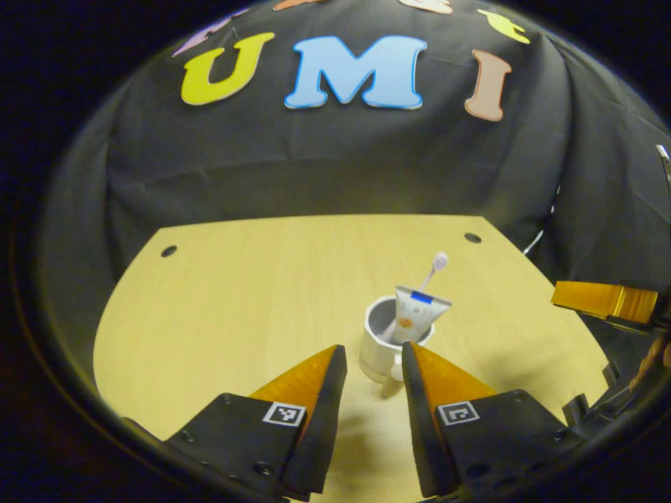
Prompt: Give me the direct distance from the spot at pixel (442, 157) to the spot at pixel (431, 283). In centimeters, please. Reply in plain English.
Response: About 45.7 cm apart.

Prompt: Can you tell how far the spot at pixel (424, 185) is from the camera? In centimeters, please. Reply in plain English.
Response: Roughly 64.8 cm from the viewpoint.

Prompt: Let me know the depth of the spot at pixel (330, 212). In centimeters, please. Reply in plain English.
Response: About 74.6 cm.

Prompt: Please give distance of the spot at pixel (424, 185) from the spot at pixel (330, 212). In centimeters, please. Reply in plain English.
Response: It's about 32.6 cm.

